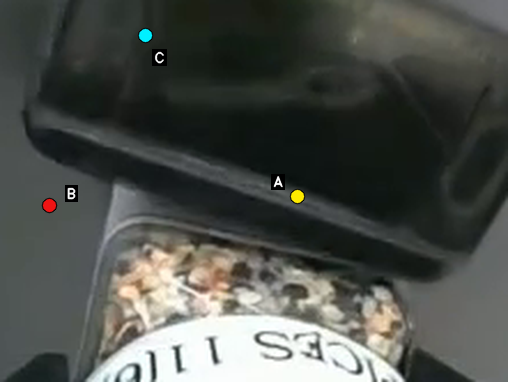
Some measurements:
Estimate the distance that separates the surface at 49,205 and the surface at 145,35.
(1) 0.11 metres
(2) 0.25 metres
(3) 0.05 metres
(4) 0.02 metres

(1)

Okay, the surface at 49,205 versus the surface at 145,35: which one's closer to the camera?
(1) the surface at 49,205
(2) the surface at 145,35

(2)

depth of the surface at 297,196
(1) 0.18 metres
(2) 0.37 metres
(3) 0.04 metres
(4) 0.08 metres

(4)

